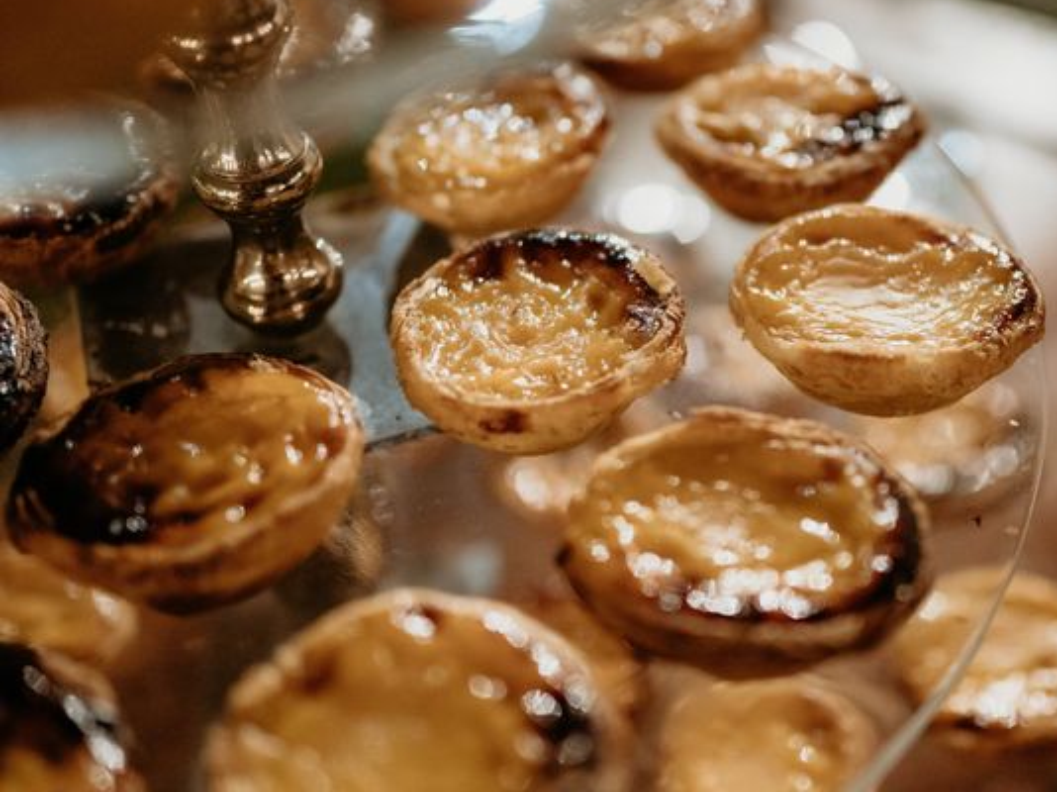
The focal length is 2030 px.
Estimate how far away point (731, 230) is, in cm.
50.6
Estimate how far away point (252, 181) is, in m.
0.41
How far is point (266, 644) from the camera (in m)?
0.39
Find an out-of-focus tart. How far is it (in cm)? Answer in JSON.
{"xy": [745, 543], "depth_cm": 40.4}
